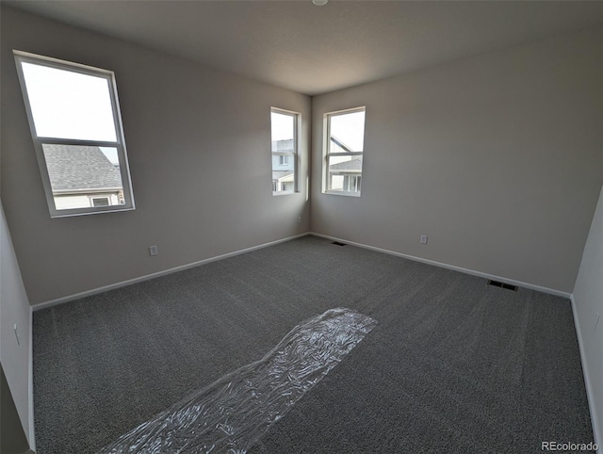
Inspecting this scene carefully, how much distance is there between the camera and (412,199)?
3.63 meters

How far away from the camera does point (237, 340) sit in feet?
6.66

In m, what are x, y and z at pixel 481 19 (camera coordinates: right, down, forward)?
(1.53, -1.77, 2.15)

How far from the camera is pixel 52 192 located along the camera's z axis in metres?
2.38

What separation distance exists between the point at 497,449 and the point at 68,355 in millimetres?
2742

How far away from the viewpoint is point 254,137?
3.87 metres

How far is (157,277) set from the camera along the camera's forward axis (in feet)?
10.3

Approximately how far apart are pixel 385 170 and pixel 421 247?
1257mm

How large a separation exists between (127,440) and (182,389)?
0.34 meters

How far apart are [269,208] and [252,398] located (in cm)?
311

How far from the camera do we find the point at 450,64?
9.96 feet

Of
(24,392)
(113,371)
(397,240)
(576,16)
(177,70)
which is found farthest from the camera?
(397,240)

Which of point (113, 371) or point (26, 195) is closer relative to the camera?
point (113, 371)

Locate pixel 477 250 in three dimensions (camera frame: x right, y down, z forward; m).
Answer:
(2.21, 0.29, 3.17)

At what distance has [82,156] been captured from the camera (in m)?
2.53

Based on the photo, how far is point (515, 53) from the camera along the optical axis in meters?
2.64

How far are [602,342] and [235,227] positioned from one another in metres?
3.73

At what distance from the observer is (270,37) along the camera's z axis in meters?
2.45

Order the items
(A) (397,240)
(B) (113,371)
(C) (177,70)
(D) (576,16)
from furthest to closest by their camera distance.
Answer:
(A) (397,240) > (C) (177,70) > (D) (576,16) > (B) (113,371)

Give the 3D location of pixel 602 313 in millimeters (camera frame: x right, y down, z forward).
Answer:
(1883, 539, 1581)

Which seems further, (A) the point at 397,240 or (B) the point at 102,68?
(A) the point at 397,240

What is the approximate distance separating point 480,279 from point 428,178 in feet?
4.67

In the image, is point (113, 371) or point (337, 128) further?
point (337, 128)
